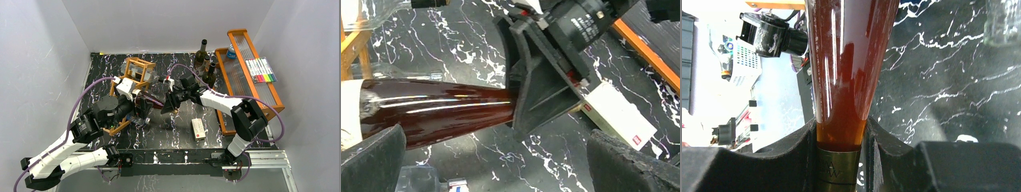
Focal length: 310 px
<question>Let me check the distance from the point at 577,131 to the wine bottle at 416,111.</question>
<answer>approx. 29 cm</answer>
<question>How far is the wine bottle at 416,111 beyond the point at 345,188 as seen from the camera?</question>
<answer>approx. 19 cm</answer>
<question>how far away is the point at 395,13 from the camera in this shot</question>
<answer>approx. 53 cm</answer>
<question>Depth reading at the point at 577,131?</question>
<answer>approx. 50 cm</answer>
<question>If you stretched a string from the point at 447,155 straight to the point at 345,188, how long would it be?</question>
<answer>approx. 36 cm</answer>
<question>From this vantage point, how far off is the point at 447,155?</question>
<answer>approx. 45 cm</answer>
<question>Find the distance between the point at 446,135 and the camera.</question>
<answer>approx. 30 cm</answer>
